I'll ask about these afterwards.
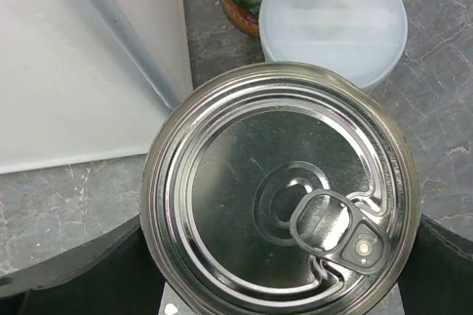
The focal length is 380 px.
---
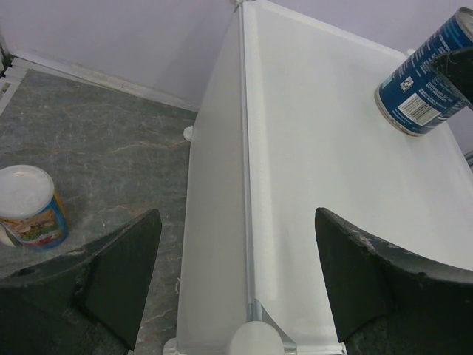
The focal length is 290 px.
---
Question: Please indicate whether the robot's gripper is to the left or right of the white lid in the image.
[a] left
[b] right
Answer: b

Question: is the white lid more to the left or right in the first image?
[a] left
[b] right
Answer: b

